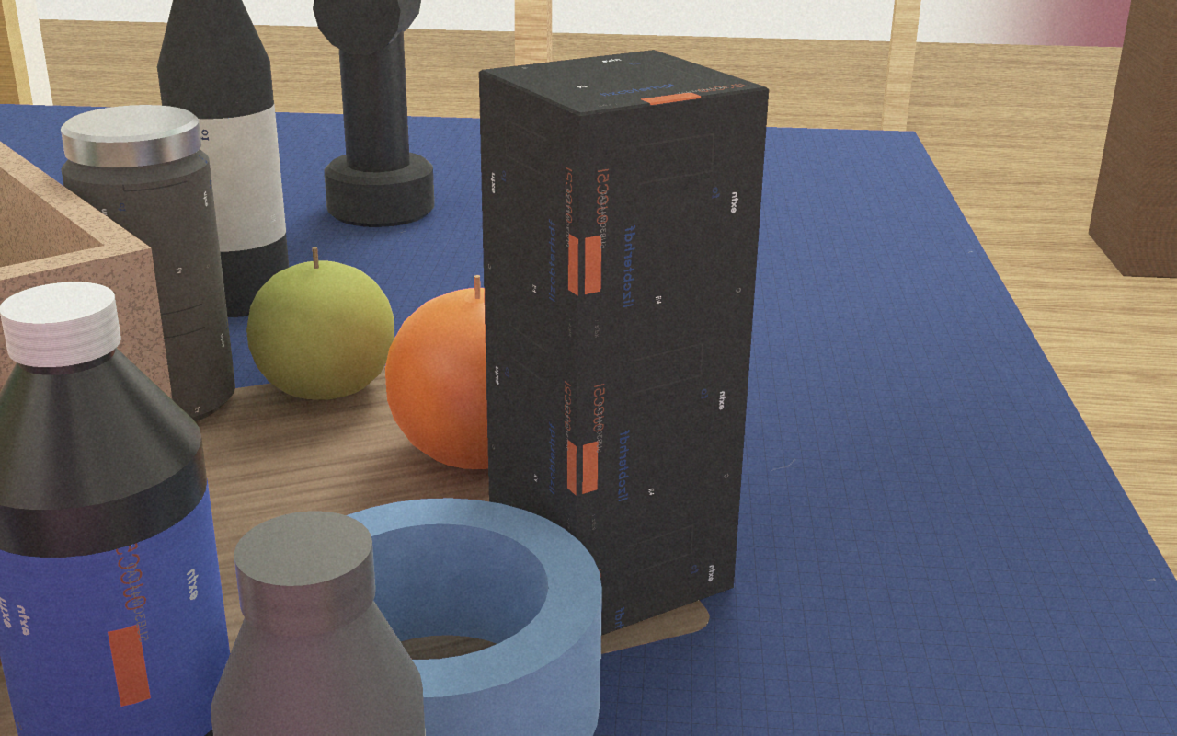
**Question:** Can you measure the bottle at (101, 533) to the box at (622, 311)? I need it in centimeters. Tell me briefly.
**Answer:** roughly 17.3 centimetres

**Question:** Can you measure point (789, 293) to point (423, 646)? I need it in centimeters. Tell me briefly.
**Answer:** roughly 39.1 centimetres

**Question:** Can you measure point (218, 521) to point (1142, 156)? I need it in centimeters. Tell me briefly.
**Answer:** roughly 241.8 centimetres

